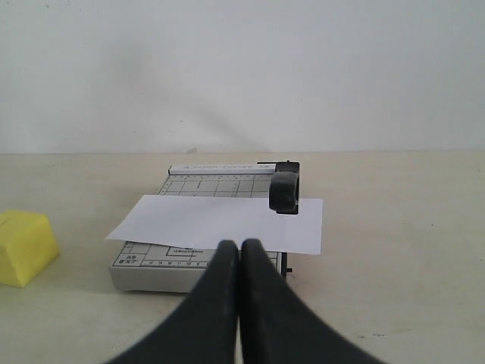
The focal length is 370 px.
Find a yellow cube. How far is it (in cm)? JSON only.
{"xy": [29, 248], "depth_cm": 43.2}
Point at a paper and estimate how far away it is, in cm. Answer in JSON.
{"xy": [180, 221], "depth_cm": 45.5}
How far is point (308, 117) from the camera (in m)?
0.670
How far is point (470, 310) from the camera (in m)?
0.354
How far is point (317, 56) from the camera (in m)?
0.619
